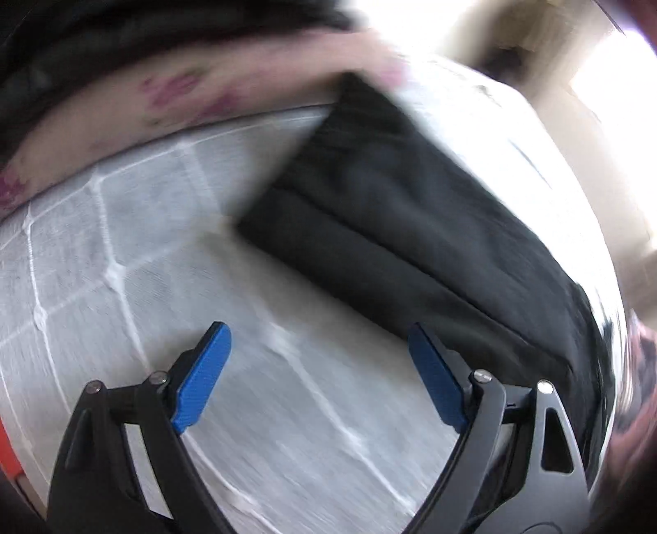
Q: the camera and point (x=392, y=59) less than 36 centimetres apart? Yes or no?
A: yes
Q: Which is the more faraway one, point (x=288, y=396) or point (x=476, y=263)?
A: point (x=476, y=263)
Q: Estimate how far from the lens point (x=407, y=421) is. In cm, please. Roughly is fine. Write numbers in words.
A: thirteen centimetres
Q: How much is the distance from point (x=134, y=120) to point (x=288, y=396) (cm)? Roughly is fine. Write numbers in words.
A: eighteen centimetres
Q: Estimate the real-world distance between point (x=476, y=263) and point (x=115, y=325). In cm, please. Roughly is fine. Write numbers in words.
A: twenty-three centimetres
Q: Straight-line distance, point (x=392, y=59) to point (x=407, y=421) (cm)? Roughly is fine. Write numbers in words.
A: thirty-one centimetres
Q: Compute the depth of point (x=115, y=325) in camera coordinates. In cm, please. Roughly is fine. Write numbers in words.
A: ten centimetres
